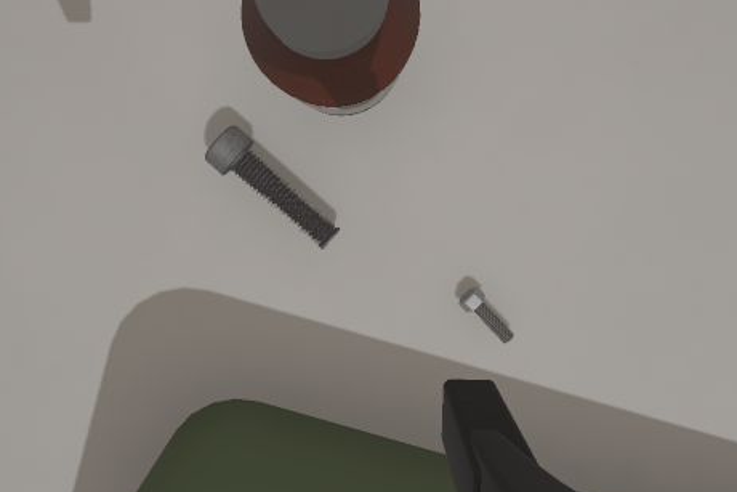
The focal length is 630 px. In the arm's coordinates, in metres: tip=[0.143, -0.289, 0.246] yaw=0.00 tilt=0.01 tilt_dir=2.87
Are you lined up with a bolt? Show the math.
Bolt: pixel (266, 181)
Spot straight below the gripper: (299, 253)
Gap right in the picture ≈ -0.011 m
Gap up in the picture ≈ 0.031 m
Picture right, in the arm's axes = (cos(yaw), sin(yaw)) = (cos(0.00), sin(0.00)) = (1.000, 0.000)
Picture up, in the arm's axes = (-sin(yaw), cos(yaw)) = (0.000, 1.000)
Move = gap right × picture right + gap up × picture up = -0.011 × (1.000, 0.000) + 0.031 × (0.000, 1.000) = (-0.011, 0.031) m
Goal = tip + move = (0.143, -0.289) + (-0.011, 0.031) = (0.132, -0.258) m
Distance to move = √((-0.011)² + 0.031²) = 0.033 m
Lined up (within 0.02 m)? 0.033 ≥ 0.02, so no
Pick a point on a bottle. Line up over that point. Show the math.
Bottle: pixel (330, 12)
Spot straight below the gripper: (299, 253)
Gap right in the picture ≈ 0.020 m
Gap up in the picture ≈ 0.076 m
Picture right, in the arm's axes = (cos(yaw), sin(yaw)) = (cos(0.00), sin(0.00)) = (1.000, 0.000)
Picture up, in the arm's axes = (-sin(yaw), cos(yaw)) = (0.000, 1.000)
Move = gap right × picture right + gap up × picture up = 0.020 × (1.000, 0.000) + 0.076 × (0.000, 1.000) = (0.020, 0.076) m
Goal = tip + move = (0.143, -0.289) + (0.020, 0.076) = (0.163, -0.213) m
Distance to move = √(0.020² + 0.076²) = 0.079 m
Lined up already (within 0.02 m)? 0.079 ≥ 0.02, so no
